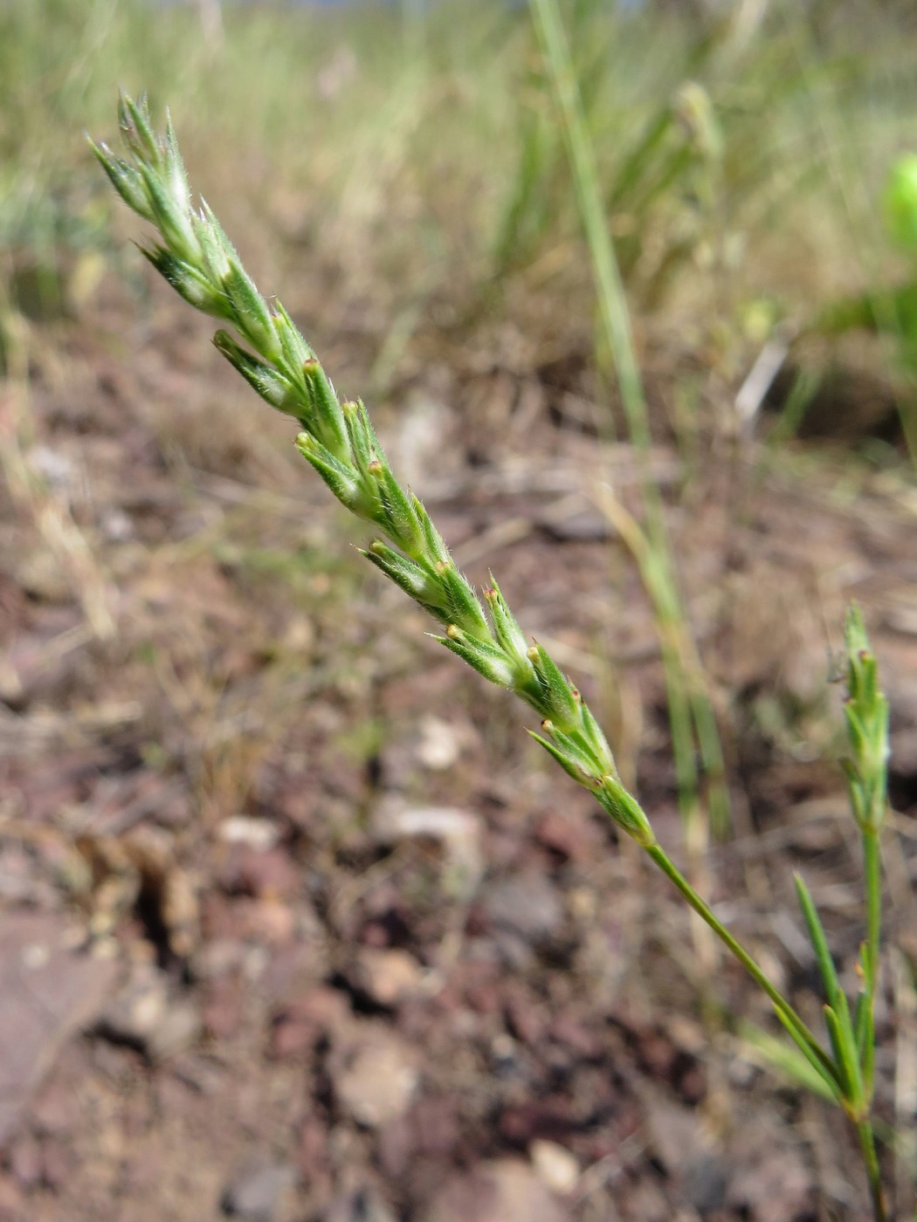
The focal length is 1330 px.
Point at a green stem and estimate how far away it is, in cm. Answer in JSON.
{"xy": [871, 949], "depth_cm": 8.4}
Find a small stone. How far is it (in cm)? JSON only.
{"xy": [376, 1079], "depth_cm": 15.1}
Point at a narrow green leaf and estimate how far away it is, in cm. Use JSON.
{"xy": [818, 941], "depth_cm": 8.7}
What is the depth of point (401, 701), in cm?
19.6
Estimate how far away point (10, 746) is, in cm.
18.3
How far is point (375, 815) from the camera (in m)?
0.178
